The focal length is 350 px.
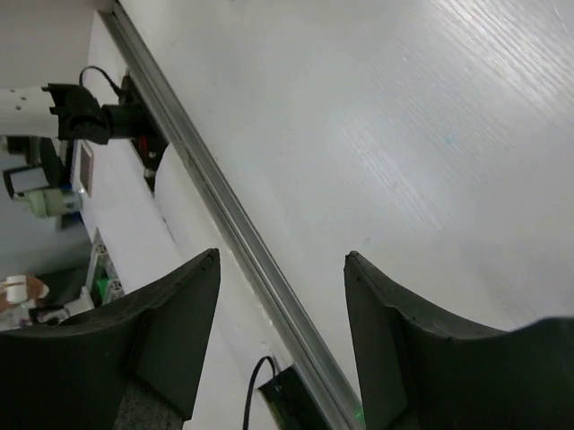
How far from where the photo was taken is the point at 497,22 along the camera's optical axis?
9.50 inches

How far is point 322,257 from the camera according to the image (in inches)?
15.54

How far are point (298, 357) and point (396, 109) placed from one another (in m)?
0.323

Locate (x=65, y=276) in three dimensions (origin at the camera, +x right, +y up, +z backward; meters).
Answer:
(-1.929, -0.538, -2.935)

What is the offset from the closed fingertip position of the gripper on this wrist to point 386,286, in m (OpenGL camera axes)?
(0.032, -0.002, 0.048)

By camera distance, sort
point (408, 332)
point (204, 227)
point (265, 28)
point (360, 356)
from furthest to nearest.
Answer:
point (204, 227), point (265, 28), point (360, 356), point (408, 332)

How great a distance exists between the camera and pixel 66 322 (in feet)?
0.245

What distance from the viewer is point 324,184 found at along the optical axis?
1.233 ft

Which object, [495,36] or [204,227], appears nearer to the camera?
[495,36]

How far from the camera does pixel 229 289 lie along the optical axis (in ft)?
1.749

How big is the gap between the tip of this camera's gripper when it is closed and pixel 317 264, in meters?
0.258

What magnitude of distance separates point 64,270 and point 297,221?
319.7cm

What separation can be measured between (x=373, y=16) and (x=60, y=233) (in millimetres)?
3136

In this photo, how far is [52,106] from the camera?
0.528m

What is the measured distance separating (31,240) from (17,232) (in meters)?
0.124

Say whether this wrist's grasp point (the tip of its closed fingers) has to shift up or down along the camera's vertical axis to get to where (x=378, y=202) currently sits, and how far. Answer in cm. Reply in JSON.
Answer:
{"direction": "up", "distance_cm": 2.9}

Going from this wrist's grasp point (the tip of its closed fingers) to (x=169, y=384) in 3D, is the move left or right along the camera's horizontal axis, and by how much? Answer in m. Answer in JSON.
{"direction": "left", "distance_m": 0.026}

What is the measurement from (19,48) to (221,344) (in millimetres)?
731

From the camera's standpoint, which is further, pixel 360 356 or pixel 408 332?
pixel 360 356

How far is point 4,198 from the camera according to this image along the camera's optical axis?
2.332 m

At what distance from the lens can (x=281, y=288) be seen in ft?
1.502

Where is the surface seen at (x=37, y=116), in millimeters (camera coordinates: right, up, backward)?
(-383, 142, -517)

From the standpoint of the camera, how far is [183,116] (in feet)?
1.857

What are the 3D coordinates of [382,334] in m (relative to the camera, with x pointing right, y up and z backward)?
(0.021, -0.029, -0.083)

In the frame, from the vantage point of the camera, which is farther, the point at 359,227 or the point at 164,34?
the point at 164,34

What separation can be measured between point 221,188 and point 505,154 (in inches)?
14.63

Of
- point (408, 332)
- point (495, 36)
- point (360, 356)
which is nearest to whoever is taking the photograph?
point (408, 332)
